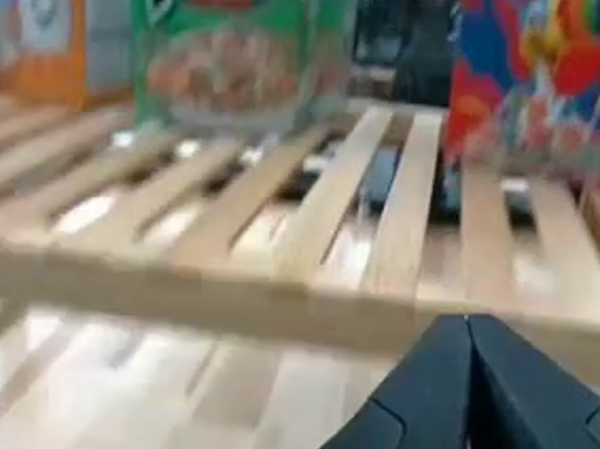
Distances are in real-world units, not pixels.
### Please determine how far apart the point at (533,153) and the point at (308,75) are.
0.105m

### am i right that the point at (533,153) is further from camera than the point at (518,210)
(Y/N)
Y

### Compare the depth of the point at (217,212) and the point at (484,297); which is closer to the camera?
The point at (484,297)

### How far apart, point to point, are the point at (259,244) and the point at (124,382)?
0.263m

